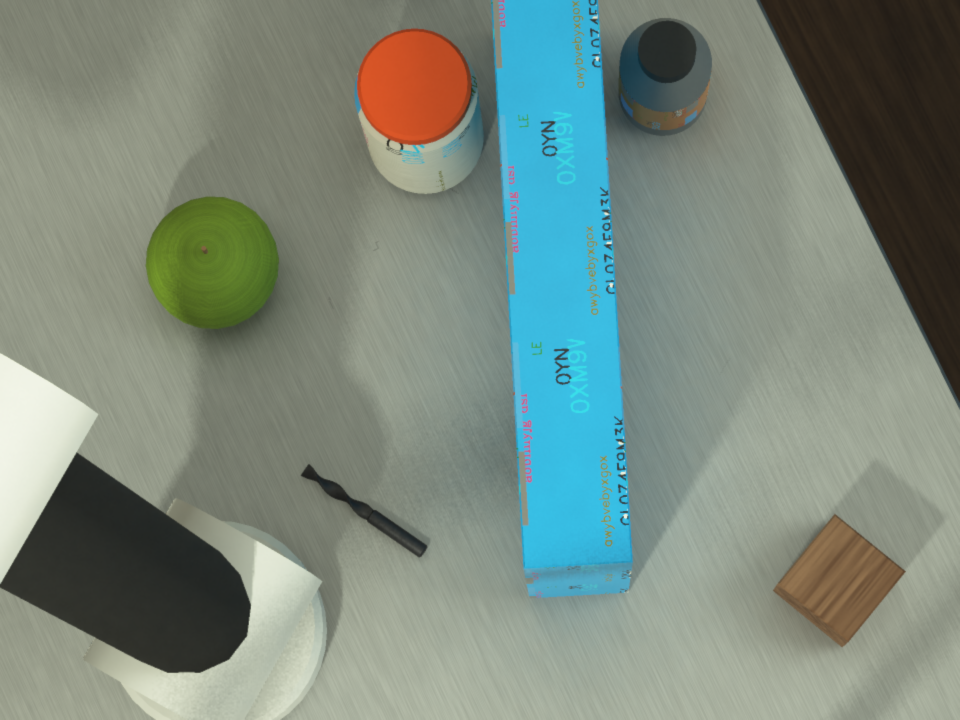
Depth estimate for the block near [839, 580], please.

1.77 meters

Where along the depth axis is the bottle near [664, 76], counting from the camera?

1.76 meters

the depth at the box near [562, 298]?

1.66 meters

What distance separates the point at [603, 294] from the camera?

1.66 meters

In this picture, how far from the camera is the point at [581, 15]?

1.68 meters

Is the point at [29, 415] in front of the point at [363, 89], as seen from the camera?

Yep

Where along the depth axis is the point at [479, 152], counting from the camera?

1.84 meters

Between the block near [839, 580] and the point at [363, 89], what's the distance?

0.35 meters

